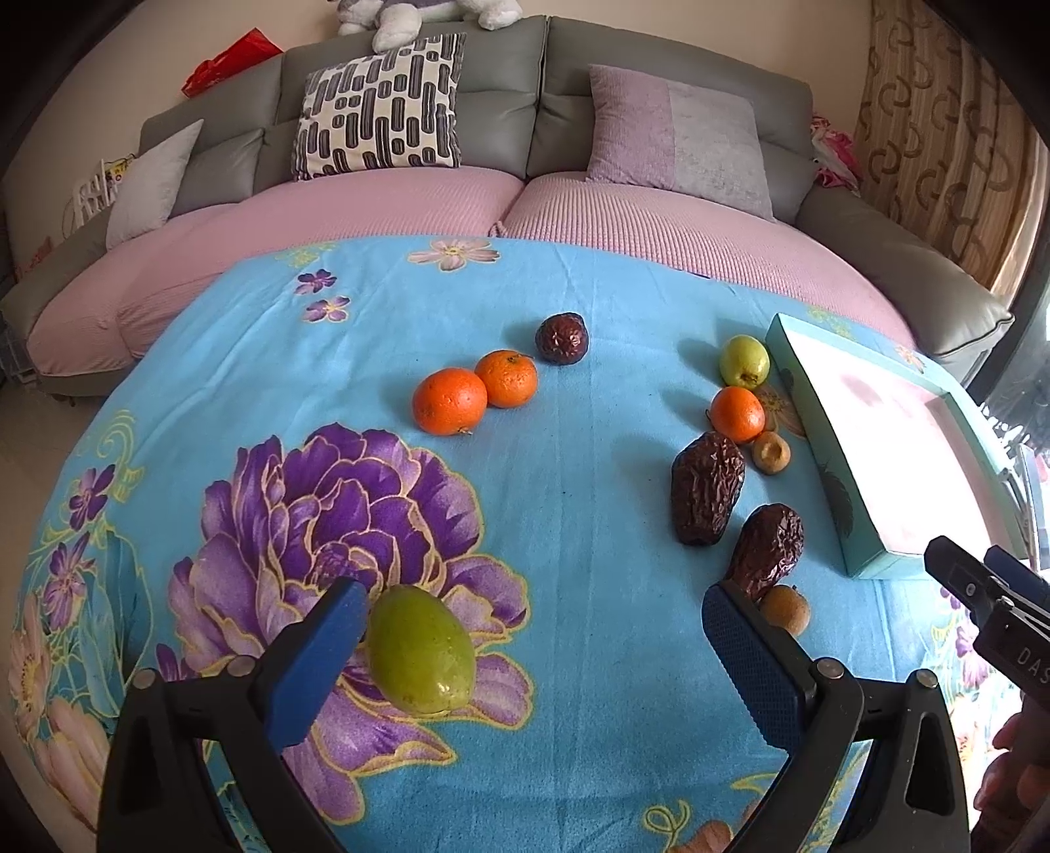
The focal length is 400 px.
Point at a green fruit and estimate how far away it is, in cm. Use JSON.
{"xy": [420, 653], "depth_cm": 11.5}
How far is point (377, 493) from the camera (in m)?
0.180
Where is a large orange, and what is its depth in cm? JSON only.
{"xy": [450, 401], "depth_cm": 19.2}
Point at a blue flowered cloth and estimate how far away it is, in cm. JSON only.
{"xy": [260, 463], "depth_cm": 18.1}
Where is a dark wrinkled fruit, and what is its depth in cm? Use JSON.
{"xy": [709, 469], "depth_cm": 17.6}
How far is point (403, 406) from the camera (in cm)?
22.0
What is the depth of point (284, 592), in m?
0.144
